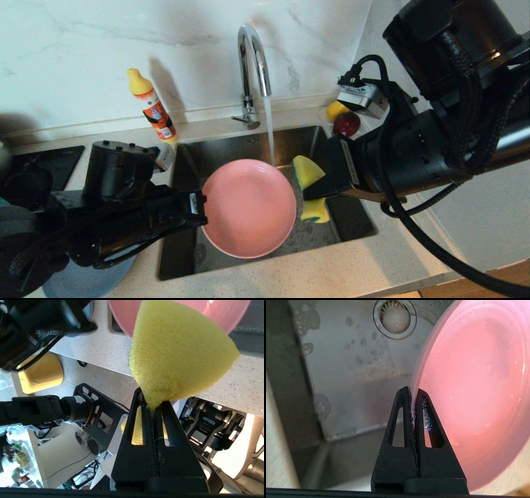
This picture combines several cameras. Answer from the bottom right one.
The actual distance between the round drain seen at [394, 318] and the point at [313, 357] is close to 0.23 meters.
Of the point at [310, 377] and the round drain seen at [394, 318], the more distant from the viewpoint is the round drain seen at [394, 318].
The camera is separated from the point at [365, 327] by 0.44 meters.
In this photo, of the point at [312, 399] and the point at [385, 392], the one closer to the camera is the point at [312, 399].
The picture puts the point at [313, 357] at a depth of 0.40 meters.
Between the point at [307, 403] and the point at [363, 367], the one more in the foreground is the point at [307, 403].
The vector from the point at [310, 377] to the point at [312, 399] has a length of 0.05 meters.
